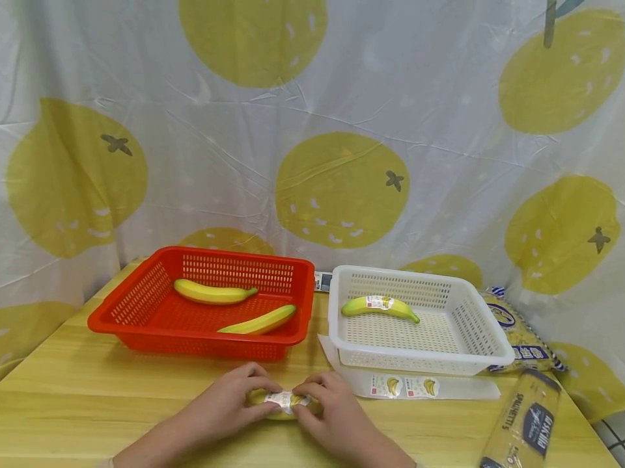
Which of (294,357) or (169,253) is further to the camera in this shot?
(169,253)

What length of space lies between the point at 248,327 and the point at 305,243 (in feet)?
0.976

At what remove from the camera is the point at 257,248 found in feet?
2.792

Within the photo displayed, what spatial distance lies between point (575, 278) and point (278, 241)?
2.298 ft

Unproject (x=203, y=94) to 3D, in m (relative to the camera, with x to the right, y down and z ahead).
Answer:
(-0.210, -0.302, 0.630)

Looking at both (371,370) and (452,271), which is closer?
(371,370)

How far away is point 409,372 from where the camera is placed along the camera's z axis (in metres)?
0.580

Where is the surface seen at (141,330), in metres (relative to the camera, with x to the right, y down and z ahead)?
(-0.287, 0.182, 0.561)

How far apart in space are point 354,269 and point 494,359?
1.162ft

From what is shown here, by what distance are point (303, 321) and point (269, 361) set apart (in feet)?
0.360

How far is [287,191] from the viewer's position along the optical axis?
0.736m

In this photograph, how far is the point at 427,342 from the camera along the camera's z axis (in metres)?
0.661

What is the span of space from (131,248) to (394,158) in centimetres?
69.4

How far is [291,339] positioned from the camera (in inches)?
21.38

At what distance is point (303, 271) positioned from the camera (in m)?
0.707

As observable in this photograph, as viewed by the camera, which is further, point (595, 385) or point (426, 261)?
point (426, 261)

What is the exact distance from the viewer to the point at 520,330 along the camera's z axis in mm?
663

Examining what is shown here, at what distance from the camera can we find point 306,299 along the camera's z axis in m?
0.627

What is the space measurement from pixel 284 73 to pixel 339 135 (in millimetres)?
166

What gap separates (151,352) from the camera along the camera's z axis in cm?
59.6

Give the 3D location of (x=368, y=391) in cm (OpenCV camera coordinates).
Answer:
(10.0, 31.1, 53.7)
